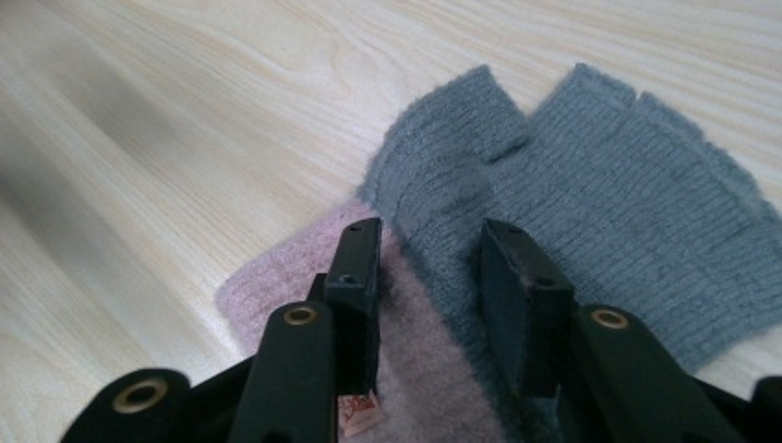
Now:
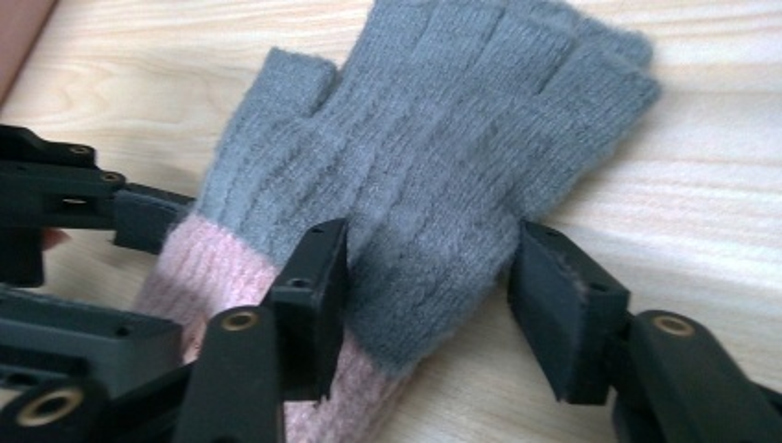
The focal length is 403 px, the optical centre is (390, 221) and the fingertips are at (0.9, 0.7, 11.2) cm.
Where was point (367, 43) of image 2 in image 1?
[540, 120]
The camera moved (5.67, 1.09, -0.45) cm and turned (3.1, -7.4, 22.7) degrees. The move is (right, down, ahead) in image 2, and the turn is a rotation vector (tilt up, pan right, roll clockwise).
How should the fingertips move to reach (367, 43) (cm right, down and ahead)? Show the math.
Same point in image 1: (540, 120)
Lens distortion: small
Corrected for the turn = (540, 120) rotated by (-3.1, 7.4, -22.7) degrees = (549, 76)
Parallax in x = 549 - 367 = 182 px
Pixels from centre = 549 - 390 = 159 px
Depth = (focal length * move right - pixels from centre * move ahead) / parallax = (403 * 5.67 - 159 * (-0.45)) / 182 = (2285.01 - (-71.55)) / 182 = 2356.56 / 182 = 12.9 cm
Right of the camera = (x - centre x) * depth / focal length = (367 - 390) * 12.9 / 403 = -0.7 cm
Down from the camera = (y - centre y) * depth / focal length = (43 - 221) * 12.9 / 403 = -5.7 cm
From the fingertips = (right, down, depth) - fingertips = (-0.7, -5.7, 12.9) - (0.9, 0.7, 11.2) = (-1.6, -6.4, 1.7) cm
Would closing now pinch that exact spot? no
